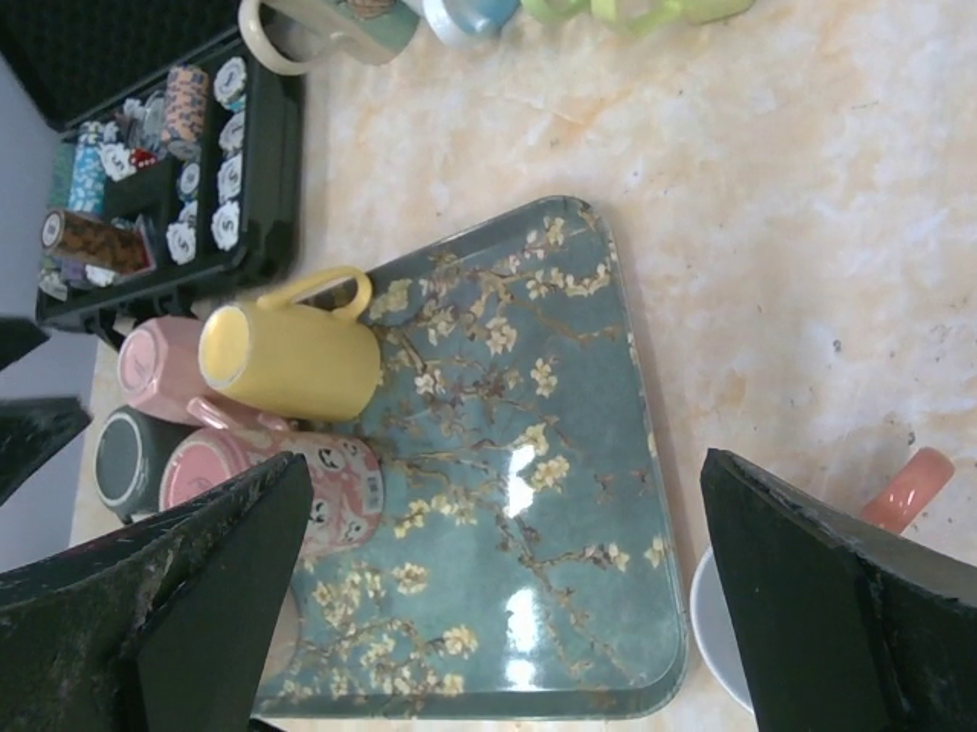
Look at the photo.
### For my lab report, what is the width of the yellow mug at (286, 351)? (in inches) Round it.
5 in

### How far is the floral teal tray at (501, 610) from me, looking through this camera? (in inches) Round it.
16 in

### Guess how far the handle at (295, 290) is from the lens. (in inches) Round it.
17 in

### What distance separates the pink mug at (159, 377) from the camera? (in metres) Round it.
0.44 m

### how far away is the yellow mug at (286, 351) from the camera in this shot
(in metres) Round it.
0.42 m

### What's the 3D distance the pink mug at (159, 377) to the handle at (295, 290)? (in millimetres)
110 mm

